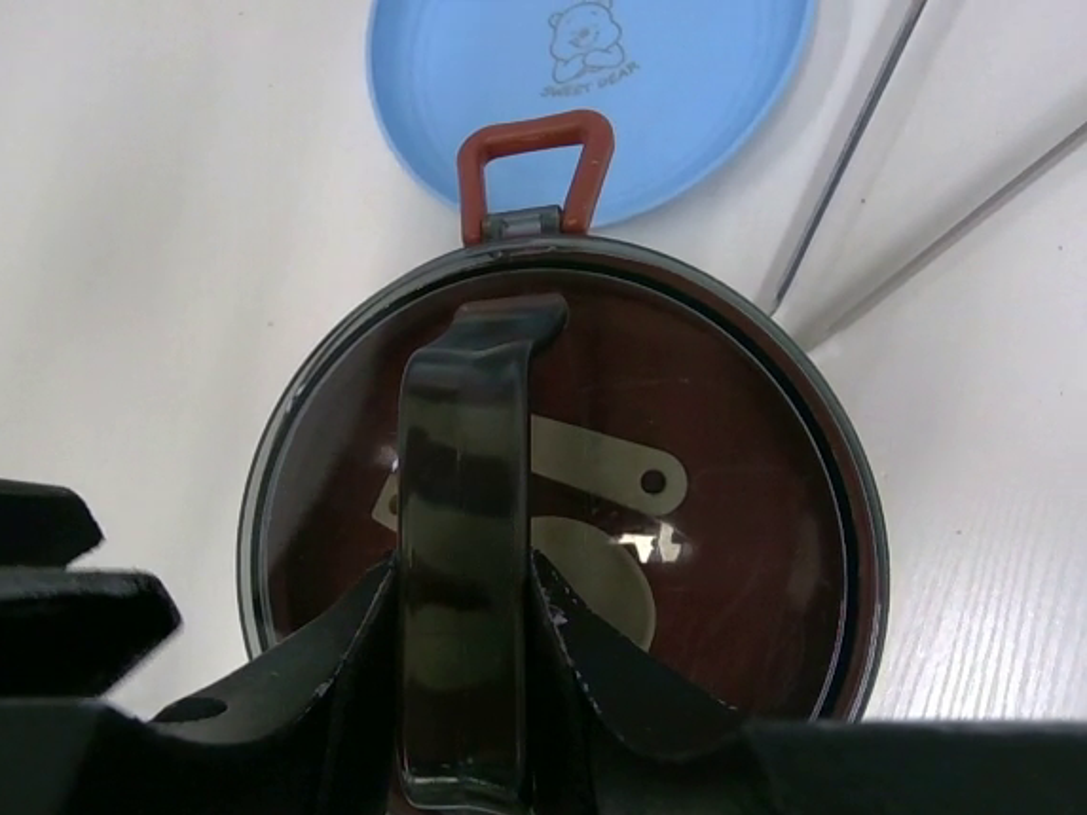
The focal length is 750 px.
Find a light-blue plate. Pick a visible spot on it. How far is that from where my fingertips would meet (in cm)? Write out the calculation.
Where the fingertips would meet: at (461, 562), depth ≈ 14.9 cm
Light-blue plate: at (683, 74), depth ≈ 32.8 cm
Ahead = object depth − fingertip depth = 32.8 − 14.9 = 17.9 cm
Right of the fingertips ≈ 9.4 cm
Down from the fingertips ≈ -19.2 cm
Total distance = √(ahead² + right² + down²) = √(17.9² + 9.4² + (-19.2)²) = 27.9 cm
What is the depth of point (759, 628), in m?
0.15
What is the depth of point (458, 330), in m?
0.14
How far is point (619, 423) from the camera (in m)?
0.17
